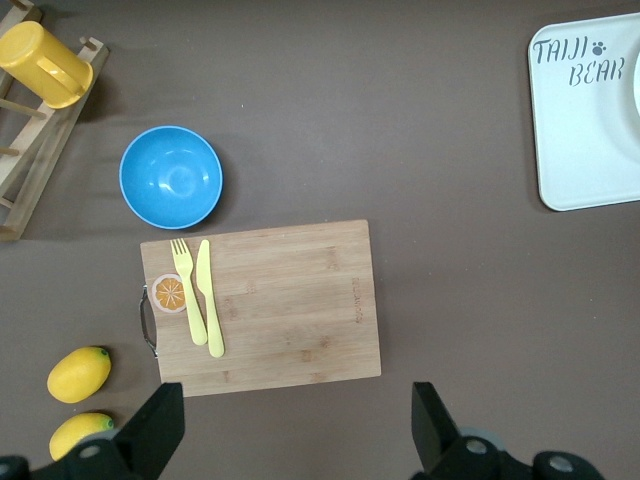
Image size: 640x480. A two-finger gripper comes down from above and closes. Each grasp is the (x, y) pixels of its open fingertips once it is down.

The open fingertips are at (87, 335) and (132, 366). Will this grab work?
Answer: No

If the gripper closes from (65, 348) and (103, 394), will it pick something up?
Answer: Yes

